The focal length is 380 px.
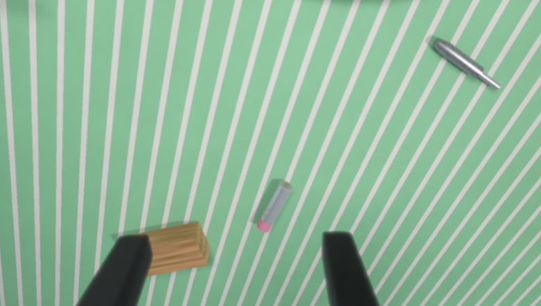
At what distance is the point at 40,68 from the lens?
23.4cm

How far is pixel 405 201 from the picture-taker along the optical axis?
290 mm

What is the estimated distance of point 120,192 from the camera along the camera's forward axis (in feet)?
0.93

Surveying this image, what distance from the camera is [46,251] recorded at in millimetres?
316

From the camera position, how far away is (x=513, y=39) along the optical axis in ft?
0.74

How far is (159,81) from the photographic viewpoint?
0.24m

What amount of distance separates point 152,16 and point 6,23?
8.6 cm

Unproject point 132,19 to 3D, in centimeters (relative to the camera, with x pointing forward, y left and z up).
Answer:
(21.9, 8.0, 7.8)

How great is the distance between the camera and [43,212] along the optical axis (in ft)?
0.97

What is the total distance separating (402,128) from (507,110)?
0.07m

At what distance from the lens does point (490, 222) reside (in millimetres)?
301

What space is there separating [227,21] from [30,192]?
0.20 m

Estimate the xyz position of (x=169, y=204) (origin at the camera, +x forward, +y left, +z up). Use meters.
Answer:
(0.291, 0.077, -0.039)

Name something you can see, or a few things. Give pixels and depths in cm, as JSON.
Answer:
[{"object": "block", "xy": [178, 248], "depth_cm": 28.7}, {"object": "battery", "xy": [274, 206], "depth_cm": 27.9}, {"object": "plug", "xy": [463, 61], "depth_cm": 22.6}]

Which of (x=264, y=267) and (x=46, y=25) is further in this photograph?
(x=264, y=267)

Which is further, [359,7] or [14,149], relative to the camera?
[14,149]

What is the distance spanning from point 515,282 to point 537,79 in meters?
0.19

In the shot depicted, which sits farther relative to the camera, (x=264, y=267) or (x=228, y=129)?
(x=264, y=267)
